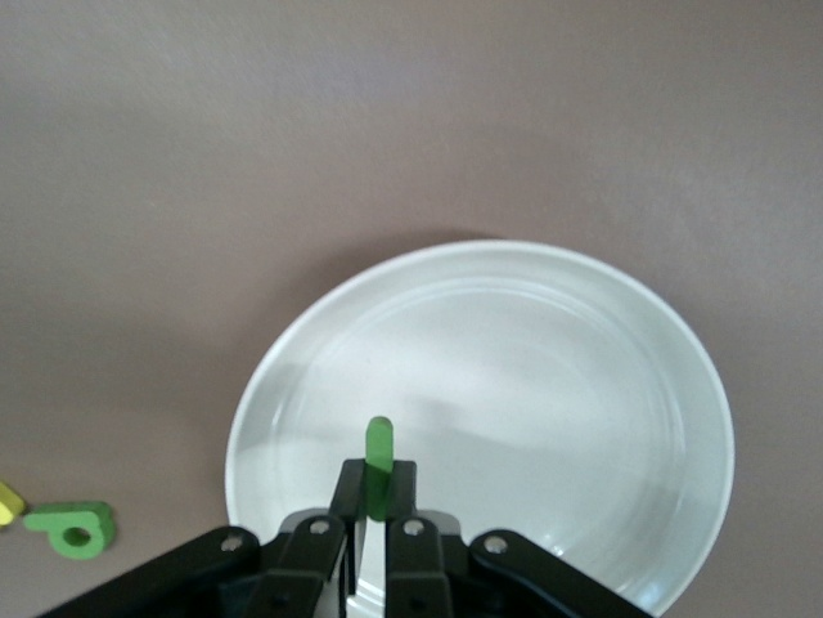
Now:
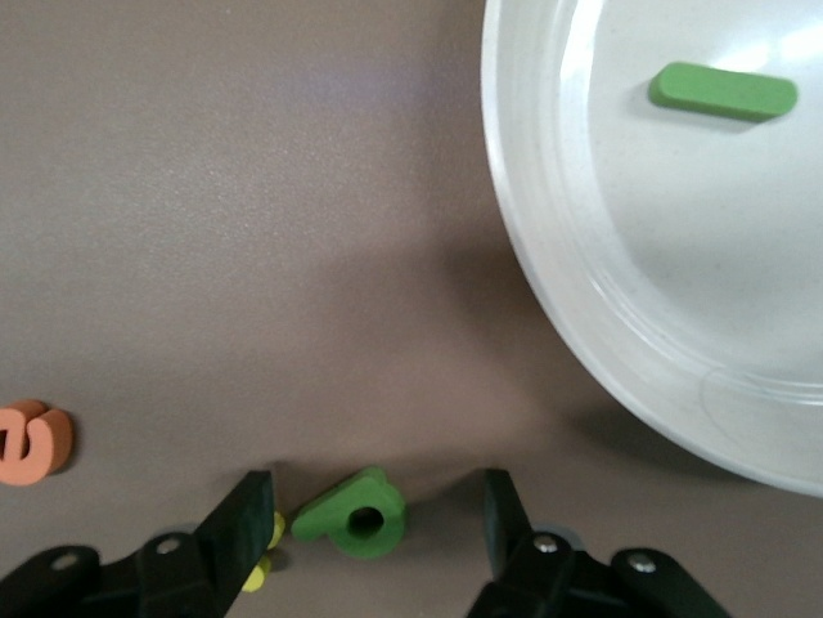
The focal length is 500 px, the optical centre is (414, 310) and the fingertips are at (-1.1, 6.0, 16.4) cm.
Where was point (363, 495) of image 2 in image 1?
[84, 522]
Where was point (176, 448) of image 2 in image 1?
out of view
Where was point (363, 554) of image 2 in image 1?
[66, 553]
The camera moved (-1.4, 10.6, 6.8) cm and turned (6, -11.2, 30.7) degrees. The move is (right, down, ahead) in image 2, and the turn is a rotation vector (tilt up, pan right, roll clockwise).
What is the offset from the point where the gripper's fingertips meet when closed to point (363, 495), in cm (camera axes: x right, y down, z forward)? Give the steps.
Same point in image 1: (84, 522)
Lens distortion: small
With the camera's turn undone = (84, 522) rotated by (-6, 11.2, -30.7) degrees = (348, 680)
Shift in y = 680 − 495 = 185 px
Pixels from centre = 680 − 310 = 370 px
Depth = (focal length × move down − pixels from centre × move ahead) ÷ shift = (500 × 10.6 − 370 × 6.8) ÷ 185 = (5300 − 2516) ÷ 185 = 2784 ÷ 185 = 15.0 cm
Right of the camera = (x − centre x) × depth ÷ focal length = (363 − 414) × 15.0 ÷ 500 = -1.5 cm
Down from the camera = (y − centre y) × depth ÷ focal length = (495 − 310) × 15.0 ÷ 500 = 5.5 cm
Offset = (right, down, depth) − fingertips = (-1.5, 5.5, 15.0) − (-1.1, 6.0, 16.4) = (-0.4, -0.5, -1.4) cm
Between the fingers? yes
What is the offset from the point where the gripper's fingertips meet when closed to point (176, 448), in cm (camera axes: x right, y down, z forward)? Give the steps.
Same point in image 1: out of view, so can't triangulate
Depth by eye ≈ 15.5 cm
Right of the camera = (x − centre x) × depth ÷ focal length = (176 − 414) × 15.5 ÷ 500 = -7.4 cm
Down from the camera = (y − centre y) × depth ÷ focal length = (448 − 310) × 15.5 ÷ 500 = 4.3 cm
Offset = (right, down, depth) − fingertips = (-7.4, 4.3, 15.5) − (-1.1, 6.0, 16.4) = (-6.3, -1.7, -0.9) cm
Between the fingers? no
